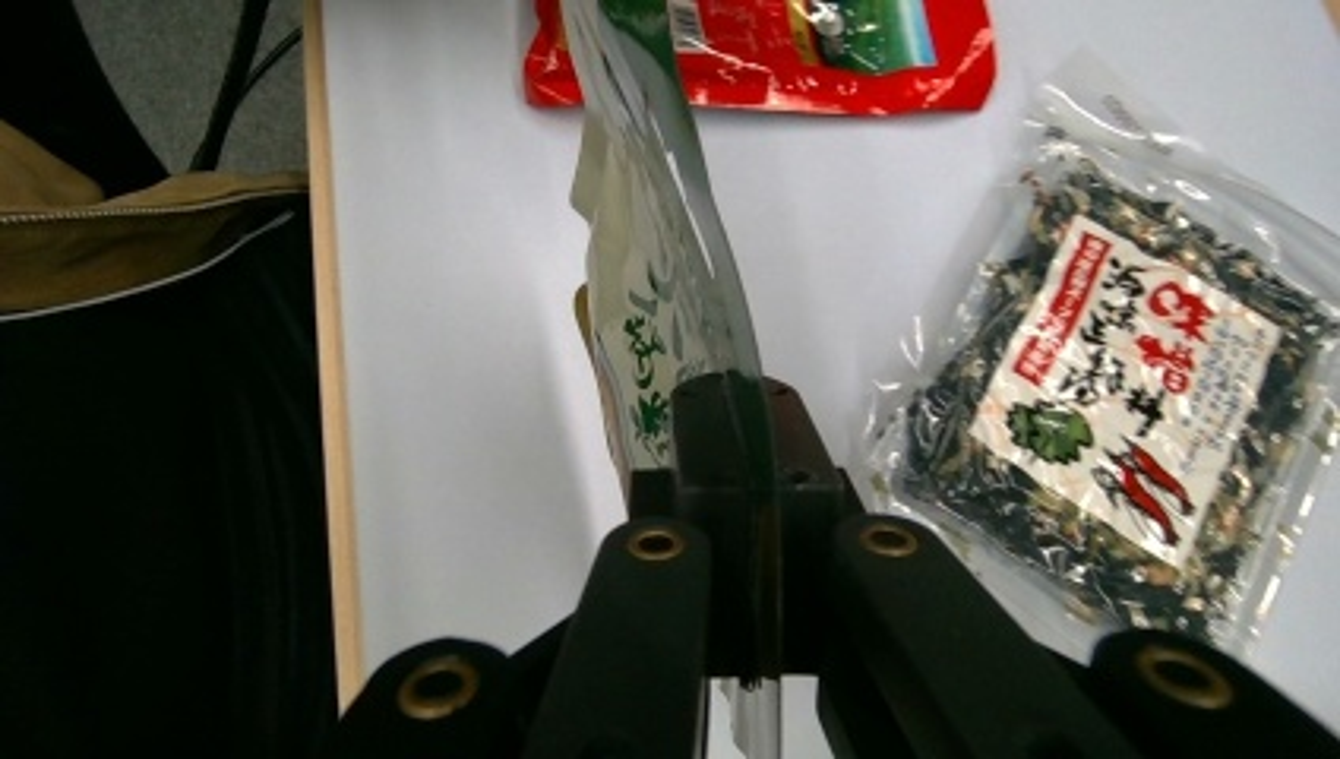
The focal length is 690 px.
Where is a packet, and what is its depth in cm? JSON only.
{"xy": [1101, 431], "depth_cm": 27.4}
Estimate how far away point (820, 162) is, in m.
0.315
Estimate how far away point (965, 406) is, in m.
0.271
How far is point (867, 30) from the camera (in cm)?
32.6
